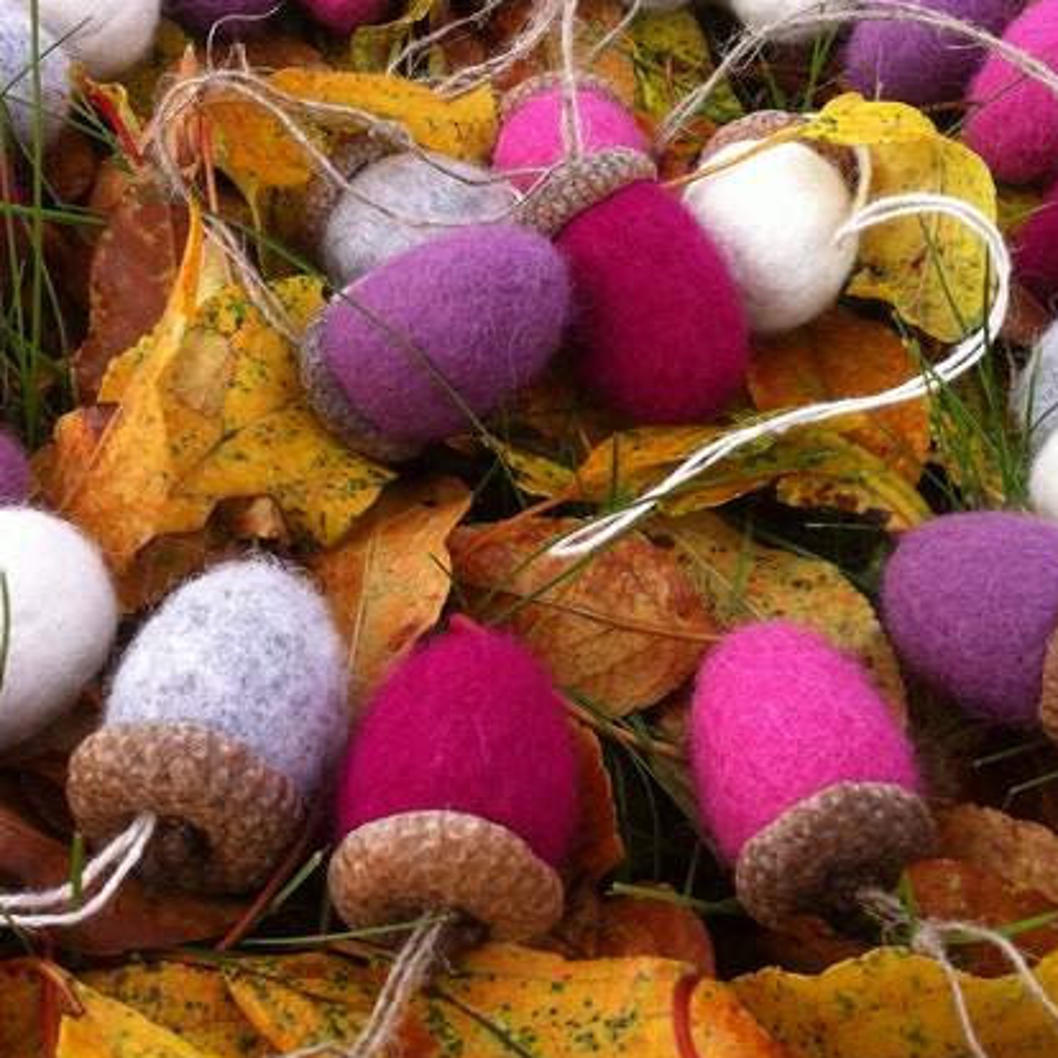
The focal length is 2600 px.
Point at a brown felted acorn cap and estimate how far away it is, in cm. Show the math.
Position in the image: (443, 875)
Edges: (330, 862), (563, 890)
Span in pixels = √((563 - 330)² + (890 - 862)²) = 235 px
Actual span ≈ 2.4 cm
Distance = focal length × actual span / span in pixels = 2600 × 2.4 / 235 = 26.6 cm
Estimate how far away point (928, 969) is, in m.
0.258
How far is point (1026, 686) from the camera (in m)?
0.289
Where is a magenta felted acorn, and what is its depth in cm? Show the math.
Position in the image: (458, 790)
Edges: (435, 911), (486, 629)
Span in pixels = √((486 - 435)² + (911 - 629)²) = 287 px
Actual span ≈ 2.9 cm
Distance = focal length × actual span / span in pixels = 2600 × 2.9 / 287 = 26.3 cm
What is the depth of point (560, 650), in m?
0.303
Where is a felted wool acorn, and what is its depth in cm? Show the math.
Position in the image: (218, 727)
Edges: (154, 880), (287, 566)
Span in pixels = √((287 - 154)² + (880 - 566)²) = 341 px
Actual span ≈ 3.6 cm
Distance = focal length × actual span / span in pixels = 2600 × 3.6 / 341 = 27.4 cm
